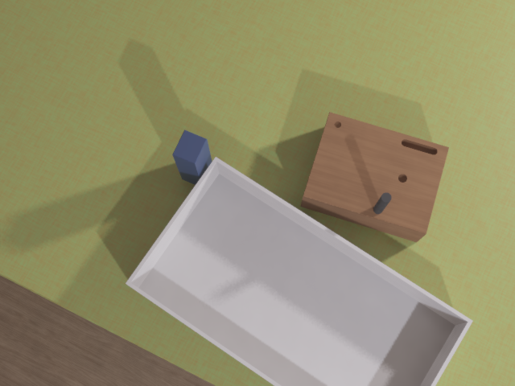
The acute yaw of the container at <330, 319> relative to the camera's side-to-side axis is 34°.
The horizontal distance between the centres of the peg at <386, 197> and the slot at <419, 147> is 4 inches.
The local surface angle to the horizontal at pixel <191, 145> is 0°.
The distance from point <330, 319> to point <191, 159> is 11 inches.
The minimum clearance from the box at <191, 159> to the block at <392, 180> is 5 inches.
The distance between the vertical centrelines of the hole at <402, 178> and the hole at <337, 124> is 5 inches.
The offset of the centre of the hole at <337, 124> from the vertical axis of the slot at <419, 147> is 5 inches.
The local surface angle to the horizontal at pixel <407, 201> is 0°.
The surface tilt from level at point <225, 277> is 0°.
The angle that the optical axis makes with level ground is 75°.
